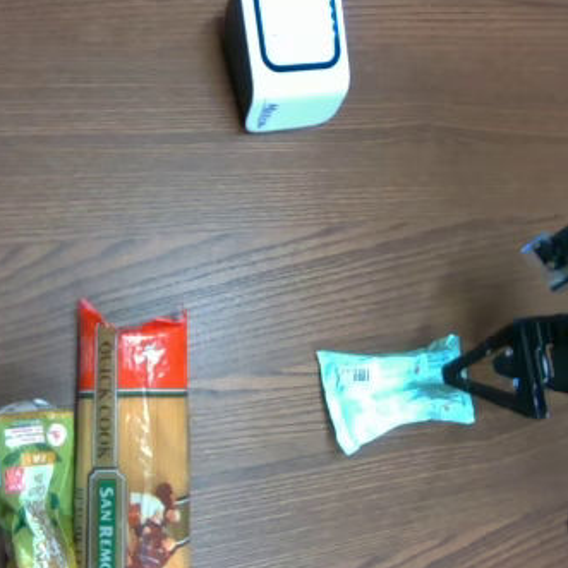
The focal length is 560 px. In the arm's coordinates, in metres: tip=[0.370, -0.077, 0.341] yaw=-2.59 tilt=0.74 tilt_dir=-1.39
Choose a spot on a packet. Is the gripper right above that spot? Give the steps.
Packet: pixel (131, 409)
Spot straight below the gripper: (124, 434)
Gap right in the picture ≈ 0.004 m
Gap up in the picture ≈ 0.018 m
Picture right, in the arm's axes = (cos(yaw), sin(yaw)) = (cos(-2.59), sin(-2.59)) = (-0.852, -0.524)
Picture up, in the arm's axes = (-sin(yaw), cos(yaw)) = (0.524, -0.852)
Move = gap right × picture right + gap up × picture up = 0.004 × (-0.852, -0.524) + 0.018 × (0.524, -0.852) = (0.006, -0.017) m
Goal = tip + move = (0.370, -0.077) + (0.006, -0.017) = (0.376, -0.094) m
Length of the move = √(0.006² + (-0.017)²) = 0.018 m
Lined up (within 0.02 m)? 0.018 < 0.02, so yes
